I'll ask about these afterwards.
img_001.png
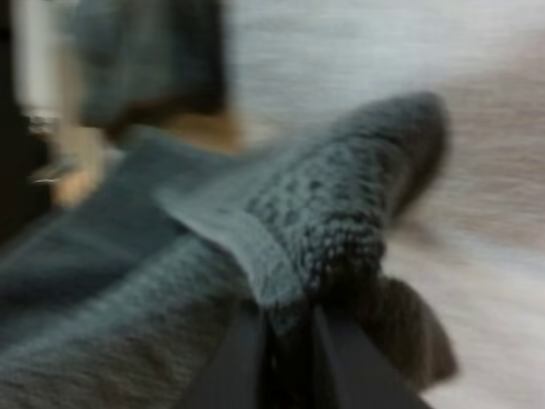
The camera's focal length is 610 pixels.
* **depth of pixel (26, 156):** 113.6 cm
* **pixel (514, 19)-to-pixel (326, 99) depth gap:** 9.8 cm
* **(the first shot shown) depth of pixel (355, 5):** 38.3 cm
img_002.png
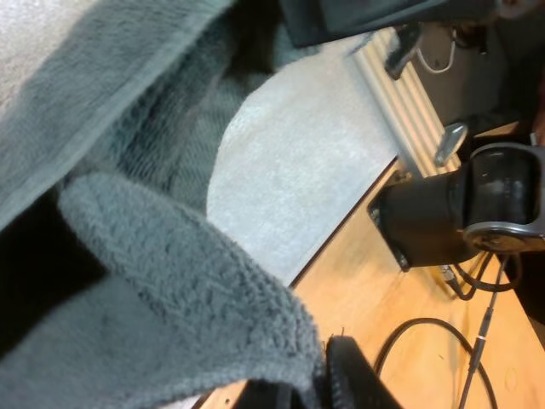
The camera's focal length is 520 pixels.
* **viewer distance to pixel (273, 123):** 47.4 cm
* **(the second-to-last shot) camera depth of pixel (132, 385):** 19.8 cm
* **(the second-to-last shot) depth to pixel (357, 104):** 39.3 cm
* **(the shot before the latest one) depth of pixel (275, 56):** 44.0 cm
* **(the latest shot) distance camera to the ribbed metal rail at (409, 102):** 61.2 cm
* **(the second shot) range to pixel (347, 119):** 54.1 cm
